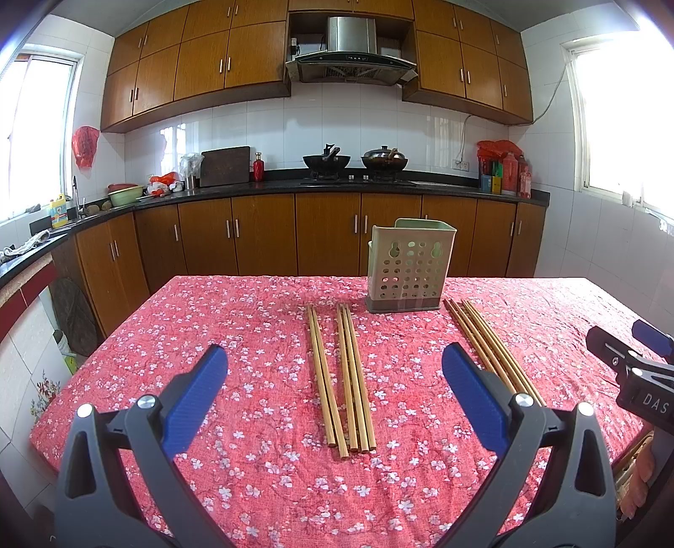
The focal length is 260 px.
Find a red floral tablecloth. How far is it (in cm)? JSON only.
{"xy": [236, 321], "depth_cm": 38.3}
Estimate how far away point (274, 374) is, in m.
0.283
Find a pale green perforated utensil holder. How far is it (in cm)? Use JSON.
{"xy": [407, 266], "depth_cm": 38.6}
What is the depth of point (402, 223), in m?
0.415
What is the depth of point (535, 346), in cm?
30.6
